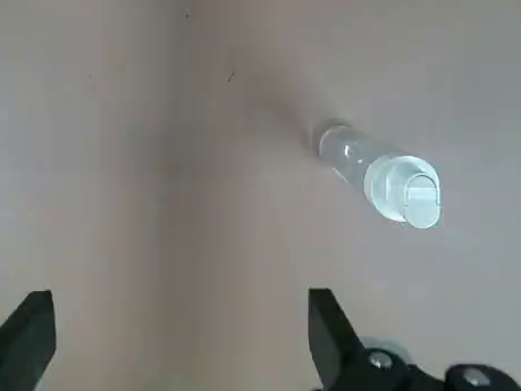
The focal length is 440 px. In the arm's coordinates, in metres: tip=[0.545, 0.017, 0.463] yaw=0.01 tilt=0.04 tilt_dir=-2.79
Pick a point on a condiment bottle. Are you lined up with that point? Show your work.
Condiment bottle: pixel (388, 175)
Spot straight below the gripper: (217, 134)
Error right in the image: about 0.156 m
Error up in the image: about -0.011 m
Image right, in the arm's axes = (cos(yaw), sin(yaw)) = (cos(0.01), sin(0.01)) = (1.000, 0.010)
Image up, in the arm's axes = (-sin(yaw), cos(yaw)) = (-0.010, 1.000)
Move = error right * image right + error up * image up = 0.156 * (1.000, 0.010) + (-0.011) * (-0.010, 1.000) = (0.156, -0.009) m
Target = tip + move = (0.545, 0.017) + (0.156, -0.009) = (0.701, 0.008) m
Length of the move = sqrt(0.156^2 + (-0.009)^2) = 0.156 m
Lined up (within 0.02 m)? 0.156 >= 0.02, so no
